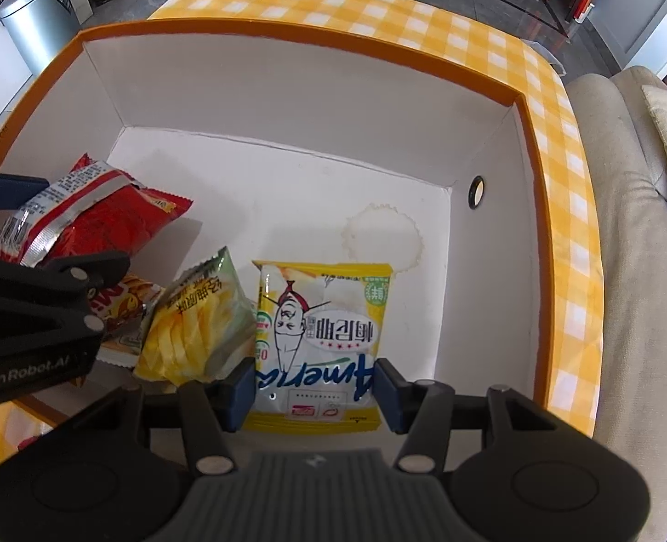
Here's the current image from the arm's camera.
### Compare the surface at (318,6) with the surface at (481,207): which one is closer to the camera?
The surface at (481,207).

### The surface at (32,229) vs the surface at (534,92), which is nearer the lens?
The surface at (32,229).

### The surface at (320,229) and the surface at (318,6): distance?
Roughly 32.2 centimetres.

### What depth would a depth sensor at the camera report for the surface at (127,413)?
Roughly 6.6 centimetres.

### Judging by depth only, is the surface at (320,229) nearer to the viewer than the surface at (546,339)?
No.

### I want to know how far the surface at (534,92) is from the surface at (32,229).
Roughly 49.5 centimetres.

